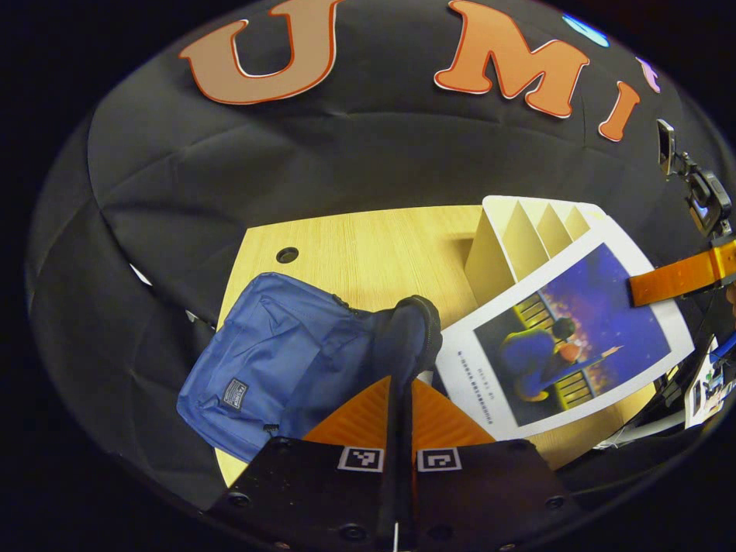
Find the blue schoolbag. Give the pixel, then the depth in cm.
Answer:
(272, 360), 32.2 cm

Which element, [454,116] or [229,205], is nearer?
[454,116]

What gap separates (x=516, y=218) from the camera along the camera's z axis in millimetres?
429

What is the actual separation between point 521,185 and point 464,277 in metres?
0.411

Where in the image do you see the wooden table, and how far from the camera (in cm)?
(364, 246), 61.8 cm

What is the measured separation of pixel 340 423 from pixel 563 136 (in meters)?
0.812

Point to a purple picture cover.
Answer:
(565, 338)

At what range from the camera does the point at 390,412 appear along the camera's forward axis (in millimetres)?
101

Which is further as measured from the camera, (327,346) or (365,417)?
(327,346)

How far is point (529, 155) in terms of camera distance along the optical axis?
1.635 feet

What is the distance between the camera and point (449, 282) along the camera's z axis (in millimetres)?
528

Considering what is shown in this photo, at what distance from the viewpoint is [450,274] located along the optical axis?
21.33 inches

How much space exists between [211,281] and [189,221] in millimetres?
243

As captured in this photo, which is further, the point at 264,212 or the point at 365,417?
the point at 264,212

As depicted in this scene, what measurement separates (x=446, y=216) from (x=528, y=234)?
0.316 metres

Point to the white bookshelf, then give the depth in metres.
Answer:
(520, 233), 0.427 metres

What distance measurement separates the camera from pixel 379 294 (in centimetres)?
51.6

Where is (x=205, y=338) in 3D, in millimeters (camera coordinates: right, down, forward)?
(-557, 231, 684)

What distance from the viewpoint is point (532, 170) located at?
0.548m

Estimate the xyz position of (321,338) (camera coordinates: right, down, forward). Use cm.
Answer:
(-7.0, 10.4, 35.3)

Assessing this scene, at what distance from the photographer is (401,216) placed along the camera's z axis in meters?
0.692
